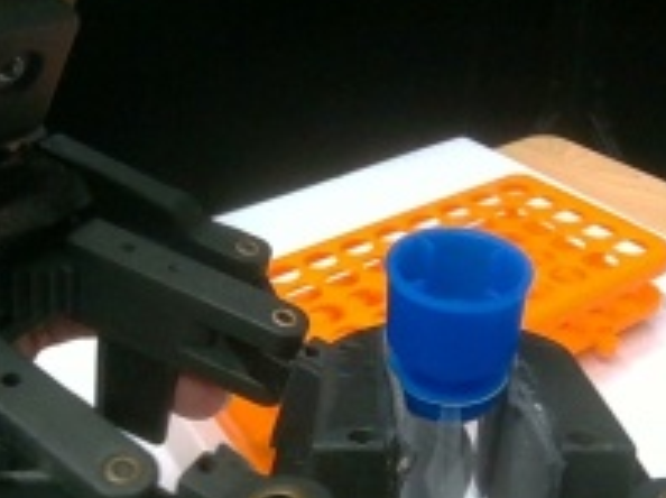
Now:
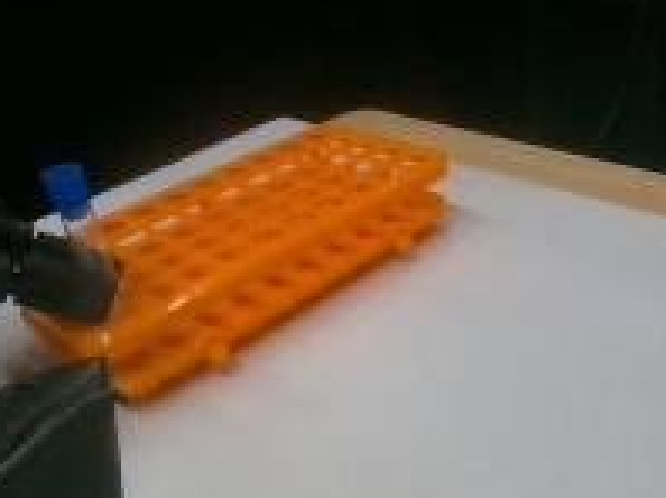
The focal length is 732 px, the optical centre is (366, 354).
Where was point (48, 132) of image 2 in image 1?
[206, 97]
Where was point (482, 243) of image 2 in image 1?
out of view
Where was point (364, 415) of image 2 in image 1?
out of view
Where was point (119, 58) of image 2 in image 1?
[287, 27]
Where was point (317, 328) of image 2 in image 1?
hidden
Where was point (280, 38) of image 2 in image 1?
[451, 20]
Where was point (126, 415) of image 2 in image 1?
out of view
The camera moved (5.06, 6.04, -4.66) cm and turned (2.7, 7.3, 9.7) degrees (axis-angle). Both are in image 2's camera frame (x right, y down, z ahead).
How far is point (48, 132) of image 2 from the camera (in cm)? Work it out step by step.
Same point in image 1: (206, 97)
Lens distortion: small
With the camera's turn undone = (206, 97) rotated by (-2.7, -7.3, -9.7) degrees = (69, 165)
Parallax in y = 165 - 132 = 33 px
Pixels from centre = 165 - 354 = -189 px
Depth = (focal length * move down - pixels from centre * move ahead) / parallax = (732 * 6.04 - (-189) * (-4.66)) / 33 = (4421.28 - 880.74) / 33 = 3540.54 / 33 = 107.3 cm
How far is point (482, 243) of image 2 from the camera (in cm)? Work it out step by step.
Same point in image 1: out of view, so can't triangulate
Depth by eye ~ 44.4 cm
